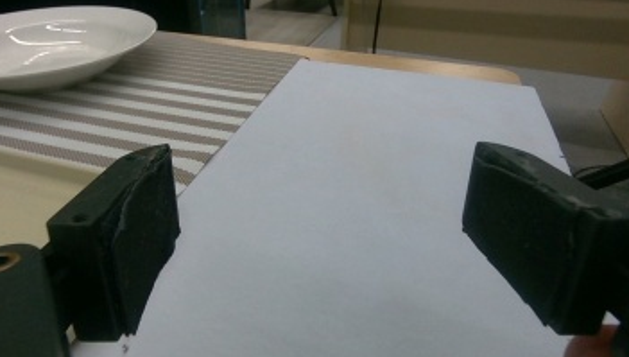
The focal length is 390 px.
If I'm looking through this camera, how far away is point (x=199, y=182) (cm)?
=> 23.9 centimeters
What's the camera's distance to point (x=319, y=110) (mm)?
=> 321 millimeters
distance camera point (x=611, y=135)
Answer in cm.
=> 176.7 centimeters
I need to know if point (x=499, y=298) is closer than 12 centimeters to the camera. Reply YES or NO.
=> NO
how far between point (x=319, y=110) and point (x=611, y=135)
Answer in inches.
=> 76.6 inches
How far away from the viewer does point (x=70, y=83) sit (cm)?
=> 33.1 centimeters
